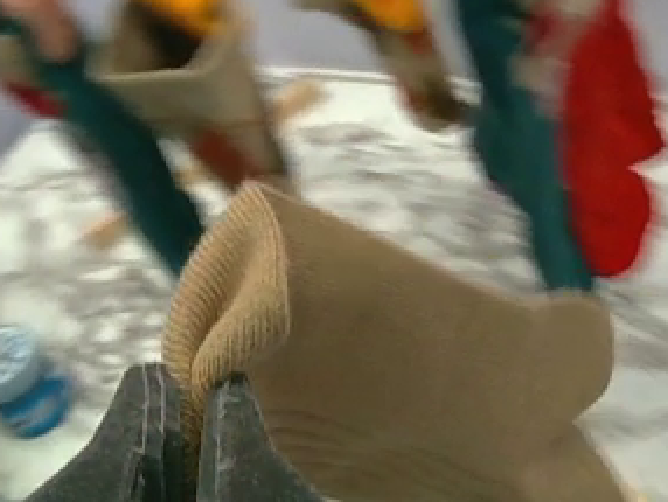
Report the depth difference of the surface at (17, 185) with respect to the surface at (103, 330). (in centimetres) Format: JSON
Answer:
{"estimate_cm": 18.3}
Between the surface at (512, 31) and the surface at (367, 323), which is further from where the shot was taken? Format: JSON
Answer:
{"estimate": "surface at (512, 31)"}
depth of the surface at (199, 412)
(in centimetres) Format: JSON
Answer:
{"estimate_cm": 11.9}
the camera and the surface at (349, 164) less than 60 cm apart? Format: JSON
Answer:
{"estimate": false}
How far back from the lens is the surface at (314, 314), in centimetres? Format: JSON
Answer:
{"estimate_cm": 15.3}
Kindly provide the distance between the surface at (367, 323) and the surface at (199, 412). (in centimetres) Format: JSON
Answer:
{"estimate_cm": 5.3}
how far is it the surface at (314, 314) to the surface at (349, 164)
(in centimetres) Format: JSON
Answer:
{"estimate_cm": 68.7}
